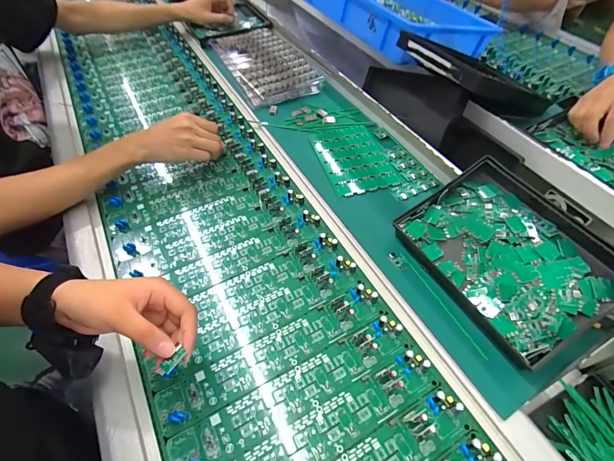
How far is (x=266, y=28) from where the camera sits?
0.907 m

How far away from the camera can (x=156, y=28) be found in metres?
0.928

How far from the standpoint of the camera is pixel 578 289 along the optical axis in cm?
38.6

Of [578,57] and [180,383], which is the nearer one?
[180,383]

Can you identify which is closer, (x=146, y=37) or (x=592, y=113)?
(x=592, y=113)

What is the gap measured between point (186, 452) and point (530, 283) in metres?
0.421

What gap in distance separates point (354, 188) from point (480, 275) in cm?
22.6

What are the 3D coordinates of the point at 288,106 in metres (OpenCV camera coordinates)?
(-0.039, -0.255, 0.691)

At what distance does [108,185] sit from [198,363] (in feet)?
1.146

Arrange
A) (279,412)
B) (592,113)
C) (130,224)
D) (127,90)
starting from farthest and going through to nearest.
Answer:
1. (127,90)
2. (592,113)
3. (130,224)
4. (279,412)

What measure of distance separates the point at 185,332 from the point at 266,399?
0.124 metres

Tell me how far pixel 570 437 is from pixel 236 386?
1.357 feet

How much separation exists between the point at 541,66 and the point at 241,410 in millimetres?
994

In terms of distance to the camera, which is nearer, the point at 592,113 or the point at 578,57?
the point at 592,113

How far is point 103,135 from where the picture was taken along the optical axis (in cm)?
64.5

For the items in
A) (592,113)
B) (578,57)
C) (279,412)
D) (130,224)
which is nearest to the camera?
(279,412)

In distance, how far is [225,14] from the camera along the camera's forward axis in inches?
36.45

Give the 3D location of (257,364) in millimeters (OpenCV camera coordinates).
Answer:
(-56, 154, 385)

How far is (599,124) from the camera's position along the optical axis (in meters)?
0.573

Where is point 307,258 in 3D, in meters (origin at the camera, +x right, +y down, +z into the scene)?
(0.000, 0.039, 0.471)

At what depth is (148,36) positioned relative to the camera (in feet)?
2.934

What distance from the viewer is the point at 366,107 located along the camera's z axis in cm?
66.7

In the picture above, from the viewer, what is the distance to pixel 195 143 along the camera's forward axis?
52.8cm
